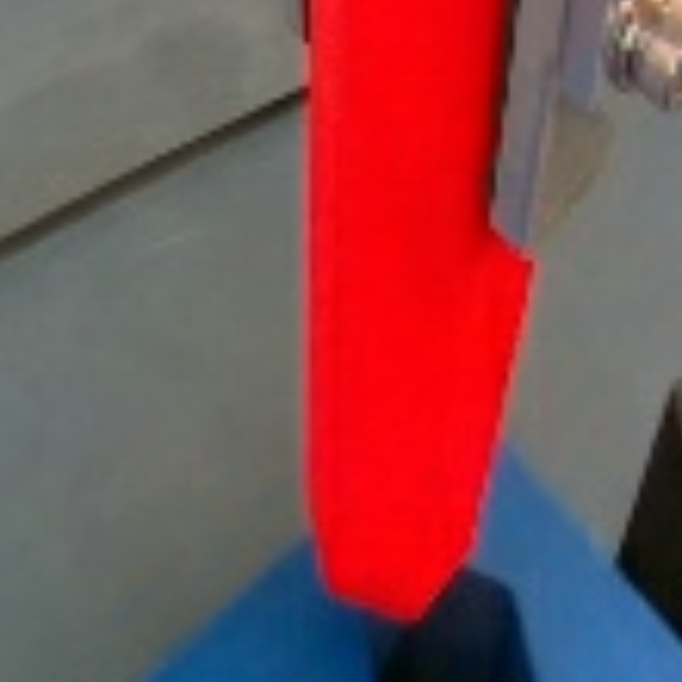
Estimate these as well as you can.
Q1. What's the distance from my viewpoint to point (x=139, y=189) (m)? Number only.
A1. 0.394

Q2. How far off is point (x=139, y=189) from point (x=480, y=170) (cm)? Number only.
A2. 27.0

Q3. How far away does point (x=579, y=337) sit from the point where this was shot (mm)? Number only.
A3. 362

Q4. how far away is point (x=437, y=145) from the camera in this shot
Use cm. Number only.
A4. 14.5

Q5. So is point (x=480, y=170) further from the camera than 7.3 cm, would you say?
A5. yep

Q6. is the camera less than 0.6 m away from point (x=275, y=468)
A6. yep

